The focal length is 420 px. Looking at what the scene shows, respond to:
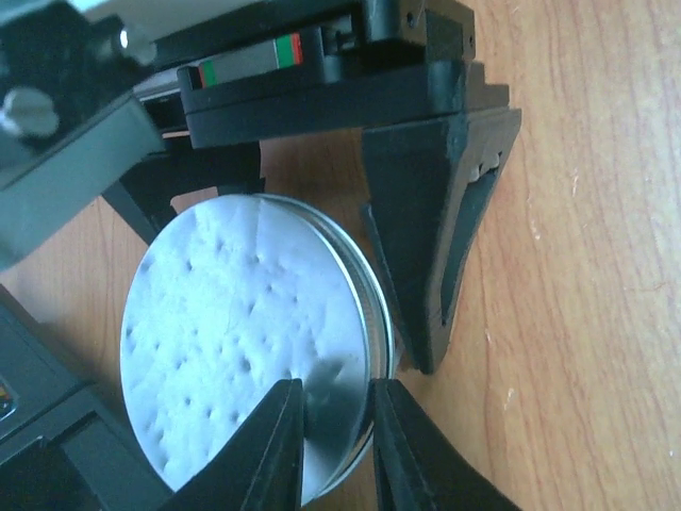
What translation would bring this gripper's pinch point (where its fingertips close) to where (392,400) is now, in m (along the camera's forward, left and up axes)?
(-0.018, -0.010, 0.008)

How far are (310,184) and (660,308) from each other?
0.429 ft

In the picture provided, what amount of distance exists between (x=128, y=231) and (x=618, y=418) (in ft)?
0.789

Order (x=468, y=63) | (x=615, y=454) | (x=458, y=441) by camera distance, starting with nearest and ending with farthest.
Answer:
1. (x=468, y=63)
2. (x=615, y=454)
3. (x=458, y=441)

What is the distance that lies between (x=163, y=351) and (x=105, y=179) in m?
0.066

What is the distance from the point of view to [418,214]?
87mm

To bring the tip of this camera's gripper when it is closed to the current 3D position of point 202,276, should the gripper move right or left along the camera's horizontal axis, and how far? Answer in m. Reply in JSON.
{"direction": "left", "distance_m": 0.038}

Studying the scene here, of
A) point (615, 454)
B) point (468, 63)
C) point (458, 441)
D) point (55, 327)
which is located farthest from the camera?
point (55, 327)

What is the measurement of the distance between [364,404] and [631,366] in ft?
0.280

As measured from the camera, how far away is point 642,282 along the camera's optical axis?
4.79 inches

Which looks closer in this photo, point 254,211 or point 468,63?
point 468,63

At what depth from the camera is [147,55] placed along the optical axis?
60 mm

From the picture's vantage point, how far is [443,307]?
126 millimetres

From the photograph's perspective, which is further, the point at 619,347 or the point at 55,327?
the point at 55,327

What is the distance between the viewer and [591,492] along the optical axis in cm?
12.1

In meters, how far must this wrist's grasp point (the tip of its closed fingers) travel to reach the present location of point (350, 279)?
0.029

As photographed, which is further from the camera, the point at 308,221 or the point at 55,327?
the point at 55,327

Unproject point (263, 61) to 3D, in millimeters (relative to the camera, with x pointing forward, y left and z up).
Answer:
(89, 16, 42)

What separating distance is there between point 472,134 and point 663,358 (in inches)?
3.66

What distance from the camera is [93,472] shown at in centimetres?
16.3

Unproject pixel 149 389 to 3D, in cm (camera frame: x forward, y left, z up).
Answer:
(11.9, 5.4, -3.8)

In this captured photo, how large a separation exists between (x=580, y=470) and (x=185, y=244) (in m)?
0.134

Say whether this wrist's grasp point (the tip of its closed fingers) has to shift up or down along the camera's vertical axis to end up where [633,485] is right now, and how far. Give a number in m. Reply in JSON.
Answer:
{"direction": "down", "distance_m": 0.030}

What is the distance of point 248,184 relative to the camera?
157 millimetres

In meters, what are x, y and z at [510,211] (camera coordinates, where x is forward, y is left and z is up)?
(0.141, -0.059, 0.016)

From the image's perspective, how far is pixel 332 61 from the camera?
82 millimetres

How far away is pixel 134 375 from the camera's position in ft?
0.401
